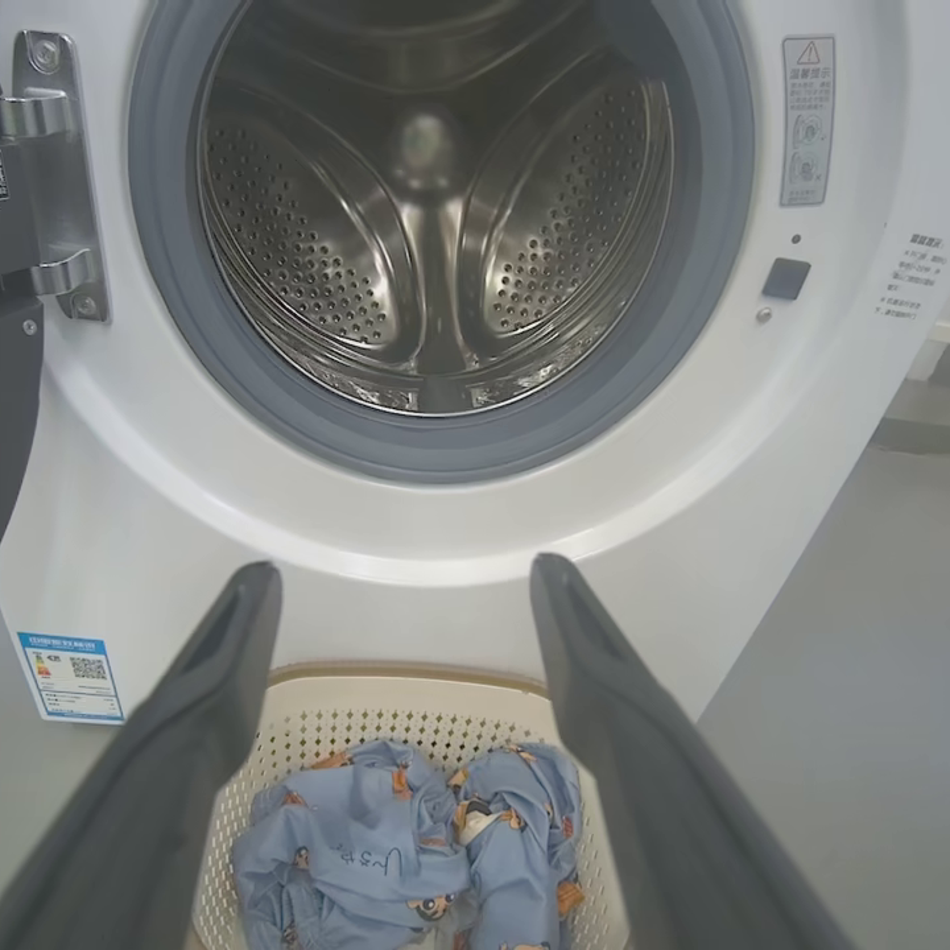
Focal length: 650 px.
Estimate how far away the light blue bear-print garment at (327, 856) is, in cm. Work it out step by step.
True size ≈ 15.3 cm
Edge pixels: (235, 875), (452, 832)
Apparent size = sqrt((452 - 235)^2 + (875 - 832)^2) = 221 px
Distance = focal length * true size / apparent size = 650 * 15.3 / 221 = 45.0 cm
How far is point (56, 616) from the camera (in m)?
0.477
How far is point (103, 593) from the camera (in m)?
0.465
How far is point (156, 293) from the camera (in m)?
0.364
